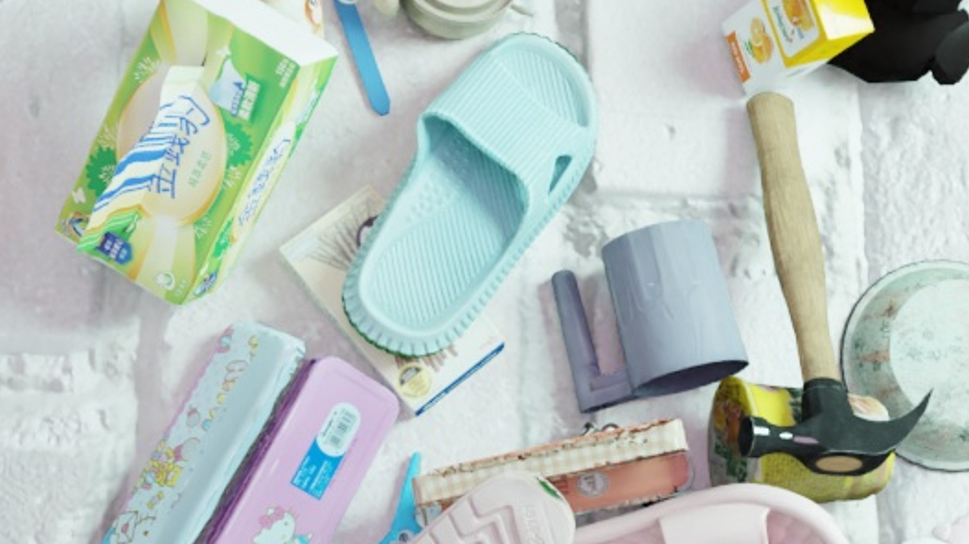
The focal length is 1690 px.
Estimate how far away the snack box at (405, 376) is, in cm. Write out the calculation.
Edge pixels: (326, 212), (466, 379)
Physical size parallel to the image plane: about 15.1 cm
Size in pixels = sqrt((466 - 326)^2 + (379 - 212)^2) = 218 px
Distance from the camera = focal length * physical size / size in pixels = 1690 * 15.1 / 218 = 117.1 cm
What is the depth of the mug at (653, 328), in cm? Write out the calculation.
Edge pixels: (561, 333), (729, 293)
Physical size parallel to the image plane: about 11.9 cm
Size in pixels = sqrt((729 - 561)^2 + (333 - 293)^2) = 173 px
Distance from the camera = focal length * physical size / size in pixels = 1690 * 11.9 / 173 = 116.2 cm
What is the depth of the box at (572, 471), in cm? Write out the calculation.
Edge pixels: (414, 499), (687, 455)
Physical size parallel to the image plane: about 18.1 cm
Size in pixels = sqrt((687 - 414)^2 + (499 - 455)^2) = 277 px
Distance from the camera = focal length * physical size / size in pixels = 1690 * 18.1 / 277 = 110.4 cm
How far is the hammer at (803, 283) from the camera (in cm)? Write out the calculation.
Edge pixels: (776, 92), (759, 461)
Physical size parallel to the image plane: about 25.4 cm
Size in pixels = sqrt((776 - 759)^2 + (461 - 92)^2) = 369 px
Distance from the camera = focal length * physical size / size in pixels = 1690 * 25.4 / 369 = 116.3 cm
